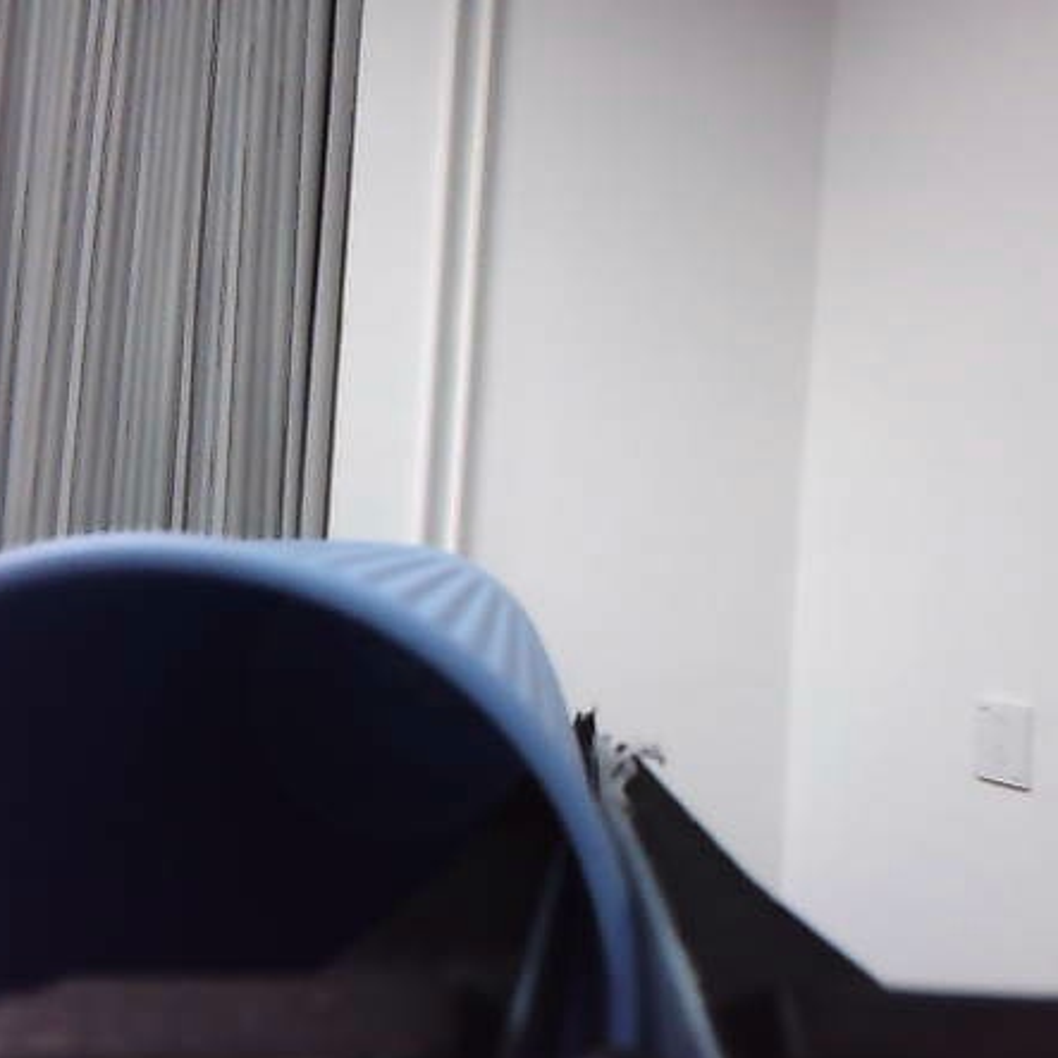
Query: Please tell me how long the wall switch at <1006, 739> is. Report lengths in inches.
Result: around 4.0in
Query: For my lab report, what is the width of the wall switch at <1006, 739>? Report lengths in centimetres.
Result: around 7.3cm
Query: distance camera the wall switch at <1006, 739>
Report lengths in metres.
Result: around 1.275m
